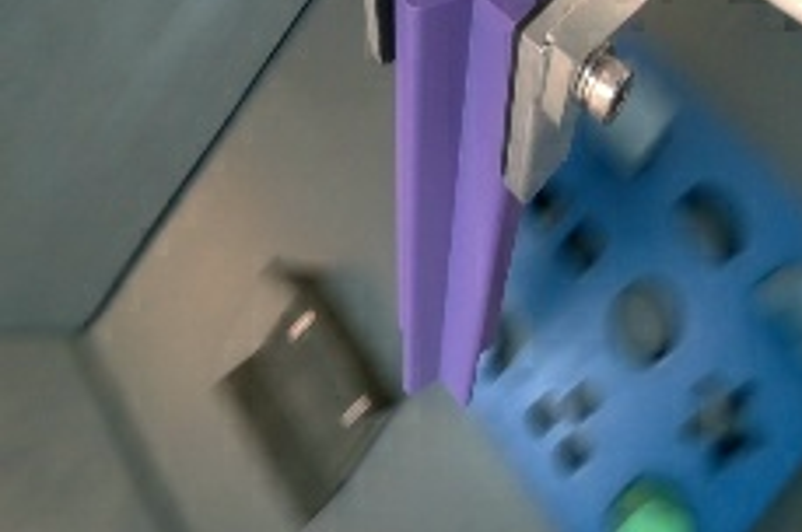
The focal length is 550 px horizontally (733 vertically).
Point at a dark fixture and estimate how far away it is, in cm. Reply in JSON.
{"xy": [309, 383], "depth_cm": 47.7}
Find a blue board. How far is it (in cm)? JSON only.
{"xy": [698, 330], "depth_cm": 35.8}
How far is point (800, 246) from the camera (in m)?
0.348
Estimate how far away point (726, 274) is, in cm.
35.7
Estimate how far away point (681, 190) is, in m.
0.372
